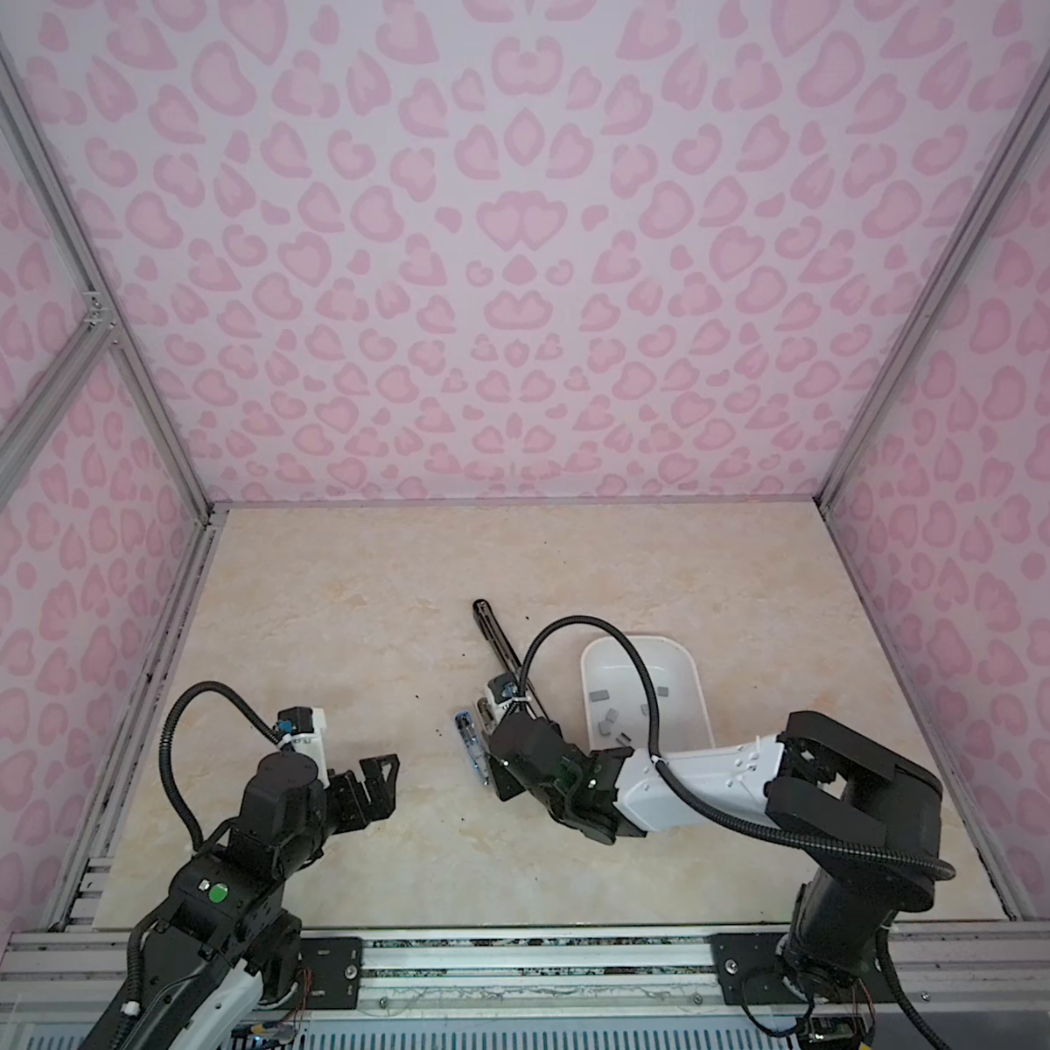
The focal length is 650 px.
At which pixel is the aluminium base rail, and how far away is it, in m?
(969, 979), 0.744 m
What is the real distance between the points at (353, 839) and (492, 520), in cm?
59.5
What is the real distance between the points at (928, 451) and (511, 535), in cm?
67.0
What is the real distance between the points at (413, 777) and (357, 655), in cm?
22.1
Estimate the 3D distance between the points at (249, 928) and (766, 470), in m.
1.095
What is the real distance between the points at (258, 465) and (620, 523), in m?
0.676
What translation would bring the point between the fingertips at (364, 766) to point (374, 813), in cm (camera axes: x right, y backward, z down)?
2.8, 9.1, 2.3
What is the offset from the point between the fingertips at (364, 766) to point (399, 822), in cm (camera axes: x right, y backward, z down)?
3.8, -4.6, 8.8
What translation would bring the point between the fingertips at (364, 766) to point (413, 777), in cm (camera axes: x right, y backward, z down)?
5.2, -8.9, 4.3
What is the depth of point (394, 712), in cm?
96.8
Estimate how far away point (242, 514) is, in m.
1.239
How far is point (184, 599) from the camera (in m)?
1.128
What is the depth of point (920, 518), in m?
1.027
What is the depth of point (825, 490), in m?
1.235
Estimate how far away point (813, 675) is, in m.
1.005
